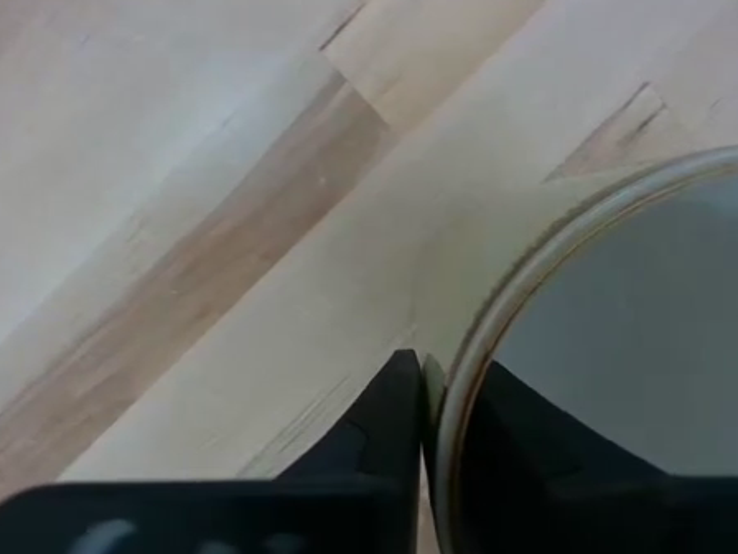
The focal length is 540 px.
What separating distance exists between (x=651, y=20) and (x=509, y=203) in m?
0.08

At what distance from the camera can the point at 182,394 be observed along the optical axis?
0.616 feet

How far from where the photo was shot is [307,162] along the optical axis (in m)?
0.18

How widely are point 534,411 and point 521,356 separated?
0.04 metres

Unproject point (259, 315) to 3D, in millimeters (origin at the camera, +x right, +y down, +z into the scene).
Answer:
(-38, 13, 186)

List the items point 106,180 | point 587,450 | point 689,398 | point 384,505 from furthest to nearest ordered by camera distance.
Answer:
point 106,180 → point 689,398 → point 587,450 → point 384,505

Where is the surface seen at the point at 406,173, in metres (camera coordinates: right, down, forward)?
(0.013, -0.035, 0.183)

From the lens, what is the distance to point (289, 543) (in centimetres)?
3.6

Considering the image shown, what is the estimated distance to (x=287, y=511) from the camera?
3.6 centimetres

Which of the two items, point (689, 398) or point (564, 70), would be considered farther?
point (564, 70)

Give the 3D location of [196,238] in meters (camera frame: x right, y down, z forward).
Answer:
(-0.057, -0.013, 0.180)

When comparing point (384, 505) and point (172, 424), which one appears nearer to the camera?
point (384, 505)

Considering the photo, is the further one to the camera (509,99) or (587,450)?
(509,99)

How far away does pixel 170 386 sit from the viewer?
0.19 metres

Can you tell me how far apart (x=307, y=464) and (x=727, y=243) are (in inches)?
3.91

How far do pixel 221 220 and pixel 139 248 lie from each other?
0.093ft

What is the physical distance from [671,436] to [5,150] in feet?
0.67

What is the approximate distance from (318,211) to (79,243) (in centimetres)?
7.8

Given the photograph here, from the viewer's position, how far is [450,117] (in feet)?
0.60

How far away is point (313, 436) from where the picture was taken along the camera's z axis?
196 mm

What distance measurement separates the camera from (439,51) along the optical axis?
0.584ft

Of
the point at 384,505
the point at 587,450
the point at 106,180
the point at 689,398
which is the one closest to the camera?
the point at 384,505

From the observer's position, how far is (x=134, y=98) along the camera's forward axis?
0.17 metres
